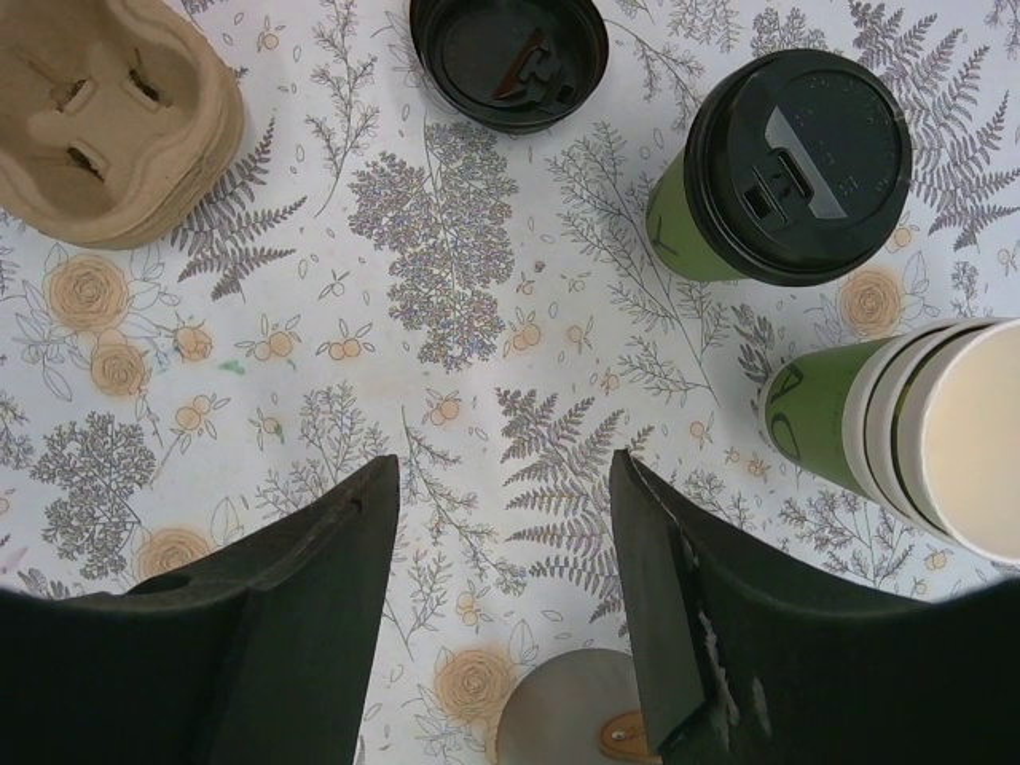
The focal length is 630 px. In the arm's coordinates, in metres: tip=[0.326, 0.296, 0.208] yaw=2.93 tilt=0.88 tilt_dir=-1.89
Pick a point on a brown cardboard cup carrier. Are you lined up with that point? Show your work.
Brown cardboard cup carrier: pixel (121, 110)
Going straight down, the gripper lands at: (467, 425)
Error right in the image ≈ -0.163 m
Error up in the image ≈ 0.150 m
Image right, in the arm's axes = (cos(yaw), sin(yaw)) = (cos(2.93), sin(2.93)) = (-0.978, 0.210)
Image up, in the arm's axes = (-sin(yaw), cos(yaw)) = (-0.210, -0.978)
Move = error right × image right + error up × image up = -0.163 × (-0.978, 0.210) + 0.150 × (-0.210, -0.978) = (0.128, -0.181) m
Goal = tip + move = (0.326, 0.296) + (0.128, -0.181) = (0.454, 0.115) m
Distance to move = √(0.128² + (-0.181)²) = 0.222 m
Lined up (within 0.02 m)? 0.222 ≥ 0.02, so no
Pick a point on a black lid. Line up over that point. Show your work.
Black lid: pixel (799, 166)
Going straight down, the gripper lands at: (467, 425)
Error right in the image ≈ 0.117 m
Error up in the image ≈ 0.102 m
Image right, in the arm's axes = (cos(yaw), sin(yaw)) = (cos(2.93), sin(2.93)) = (-0.978, 0.210)
Image up, in the arm's axes = (-sin(yaw), cos(yaw)) = (-0.210, -0.978)
Move = error right × image right + error up × image up = 0.117 × (-0.978, 0.210) + 0.102 × (-0.210, -0.978) = (-0.136, -0.075) m
Goal = tip + move = (0.326, 0.296) + (-0.136, -0.075) = (0.190, 0.221) m
Distance to move = √((-0.136)² + (-0.075)²) = 0.155 m
Already lined up (within 0.02 m)? 0.155 ≥ 0.02, so no
